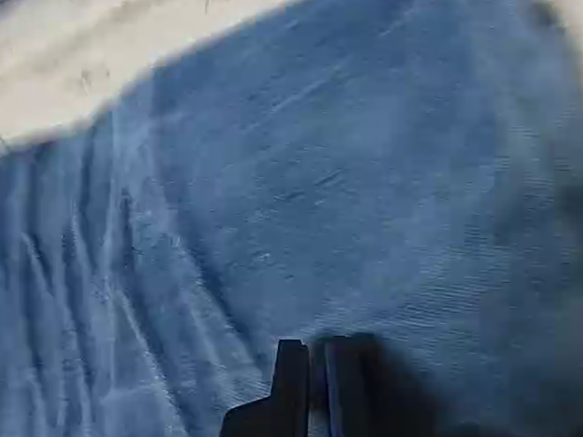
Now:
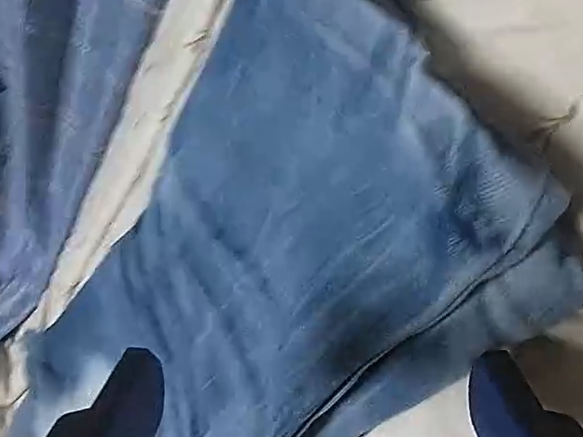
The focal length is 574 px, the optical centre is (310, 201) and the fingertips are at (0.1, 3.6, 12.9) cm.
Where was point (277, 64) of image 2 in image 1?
[398, 97]
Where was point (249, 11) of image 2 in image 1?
[391, 5]
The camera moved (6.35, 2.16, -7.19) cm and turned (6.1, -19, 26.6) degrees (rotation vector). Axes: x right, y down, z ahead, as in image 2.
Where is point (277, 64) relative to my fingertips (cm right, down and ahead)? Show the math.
In image 1: (398, 97)
Lens distortion: small
Corrected for the turn = (398, 97) rotated by (-6.1, 19, -26.6) degrees = (551, 74)
Disparity in x = 551 - 277 = 274 px
Pixels from centre = 551 - 310 = 241 px
Depth = (focal length * move right - pixels from centre * move ahead) / disparity = (574 * 6.35 - 241 * (-7.19)) / 274 = (3644.9 - (-1732.79)) / 274 = 5377.69 / 274 = 19.6 cm
Right of the camera = (x - centre x) * depth / focal length = (277 - 310) * 19.6 / 574 = -1.1 cm
Down from the camera = (y - centre y) * depth / focal length = (64 - 201) * 19.6 / 574 = -4.7 cm
Offset = (right, down, depth) - fingertips = (-1.1, -4.7, 19.6) - (0.1, 3.6, 12.9) = (-1.2, -8.3, 6.7) cm
Between the fingers? no
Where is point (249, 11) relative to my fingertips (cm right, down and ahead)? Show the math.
In image 1: (391, 5)
Lens distortion: small
Corrected for the turn = (391, 5) rotated by (-6.1, 19, -26.6) degrees = (497, -4)
Disparity in x = 497 - 249 = 248 px
Pixels from centre = 497 - 310 = 187 px
Depth = (focal length * move right - pixels from centre * move ahead) / disparity = (574 * 6.35 - 187 * (-7.19)) / 248 = (3644.9 - (-1344.53)) / 248 = 4989.43 / 248 = 20.1 cm
Right of the camera: about -2.2 cm
Down from the camera: about -6.9 cm
Offset = (right, down, depth) - fingertips = (-2.2, -6.9, 20.1) - (0.1, 3.6, 12.9) = (-2.3, -10.5, 7.2) cm
Between the fingers? no
